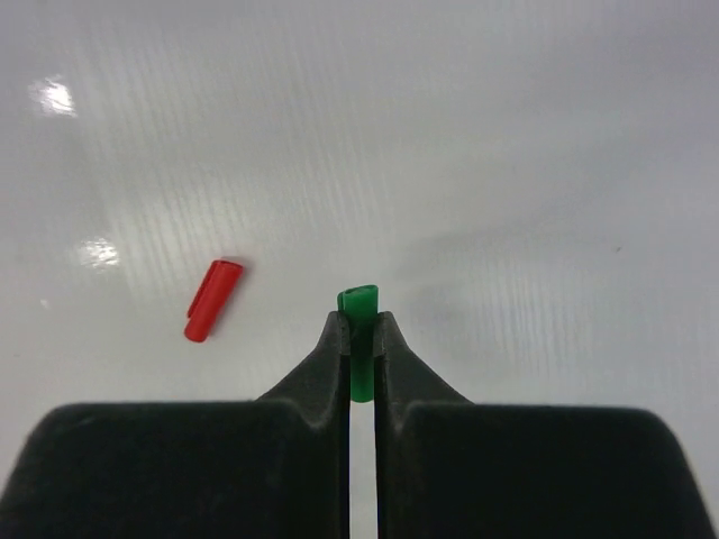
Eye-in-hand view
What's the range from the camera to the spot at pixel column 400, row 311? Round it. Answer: 8 in
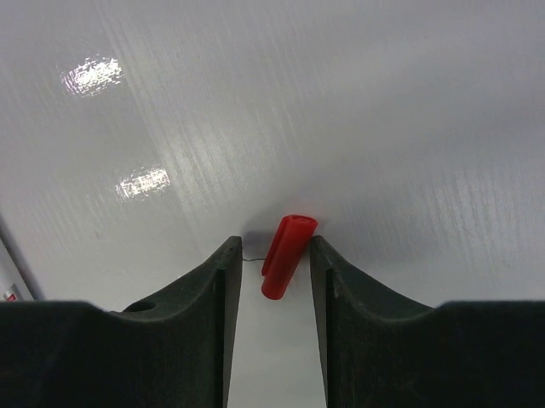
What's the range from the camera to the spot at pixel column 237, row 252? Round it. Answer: 5 in
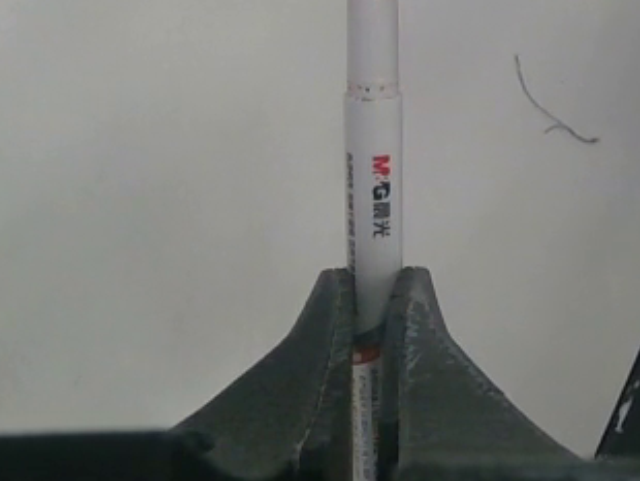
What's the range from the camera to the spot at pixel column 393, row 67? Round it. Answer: 5 in
